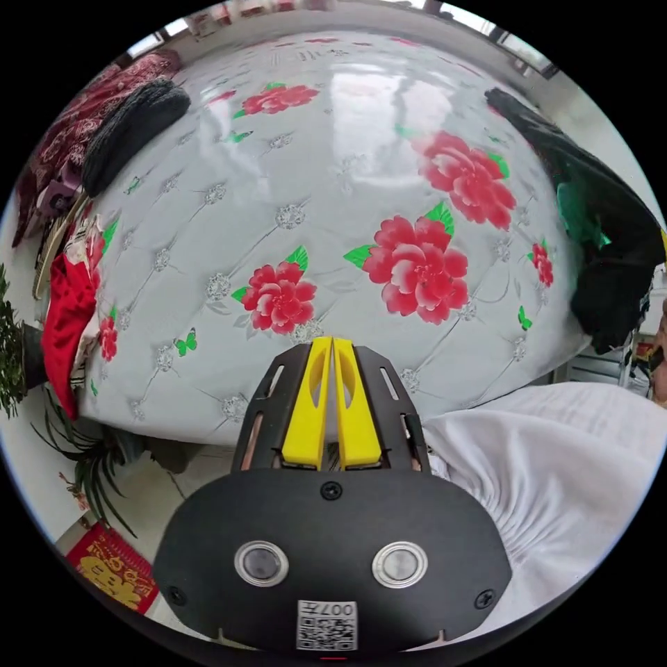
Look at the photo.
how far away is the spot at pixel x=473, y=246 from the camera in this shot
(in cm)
15.5 centimetres
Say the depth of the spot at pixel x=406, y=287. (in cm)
15.5 centimetres
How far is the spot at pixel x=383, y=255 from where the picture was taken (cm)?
15.3 centimetres
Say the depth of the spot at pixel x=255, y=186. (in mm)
139 millimetres
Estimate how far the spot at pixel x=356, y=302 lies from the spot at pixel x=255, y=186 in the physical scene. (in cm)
14.4 centimetres
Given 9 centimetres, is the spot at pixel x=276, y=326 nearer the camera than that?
no
